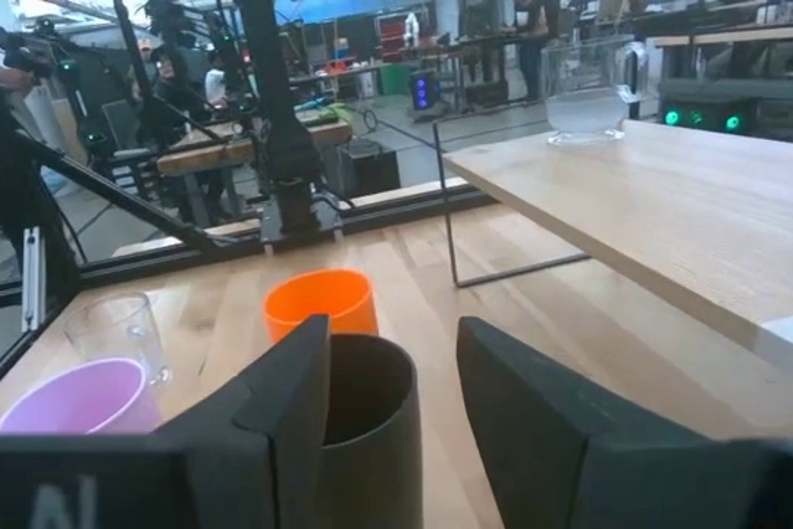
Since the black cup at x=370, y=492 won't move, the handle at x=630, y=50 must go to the left in the image to meet it.
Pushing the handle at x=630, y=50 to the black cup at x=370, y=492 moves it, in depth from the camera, closer
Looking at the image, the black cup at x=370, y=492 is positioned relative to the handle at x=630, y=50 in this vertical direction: down.
